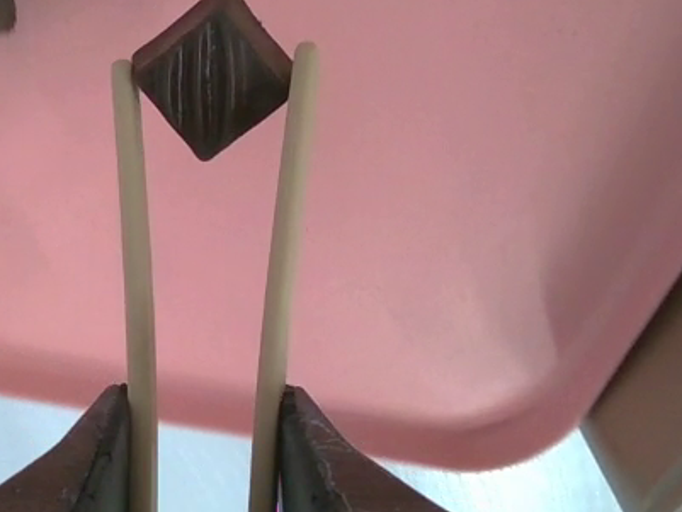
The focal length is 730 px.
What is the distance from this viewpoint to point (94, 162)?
19.8 centimetres

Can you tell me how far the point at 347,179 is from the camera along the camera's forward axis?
0.210 metres

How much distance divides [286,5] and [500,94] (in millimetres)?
61

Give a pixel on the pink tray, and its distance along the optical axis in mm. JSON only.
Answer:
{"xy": [511, 240], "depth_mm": 227}

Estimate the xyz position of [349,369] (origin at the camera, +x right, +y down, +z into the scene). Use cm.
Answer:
(0.2, 3.8, 24.6)

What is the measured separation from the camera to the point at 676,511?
0.208m

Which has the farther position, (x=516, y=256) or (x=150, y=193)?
(x=516, y=256)

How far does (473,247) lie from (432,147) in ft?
0.116

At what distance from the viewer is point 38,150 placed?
0.634ft

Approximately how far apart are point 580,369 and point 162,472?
15.0cm

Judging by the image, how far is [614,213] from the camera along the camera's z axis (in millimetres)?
226

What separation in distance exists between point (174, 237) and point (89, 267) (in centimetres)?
2.9

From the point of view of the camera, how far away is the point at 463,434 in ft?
0.864

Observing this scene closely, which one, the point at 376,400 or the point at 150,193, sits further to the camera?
the point at 376,400

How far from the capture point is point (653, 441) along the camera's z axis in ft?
0.728

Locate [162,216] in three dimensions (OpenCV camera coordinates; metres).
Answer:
(-0.053, -0.011, 0.209)

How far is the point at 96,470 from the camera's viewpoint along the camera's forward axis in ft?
0.298

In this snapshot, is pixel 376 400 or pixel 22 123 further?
pixel 376 400
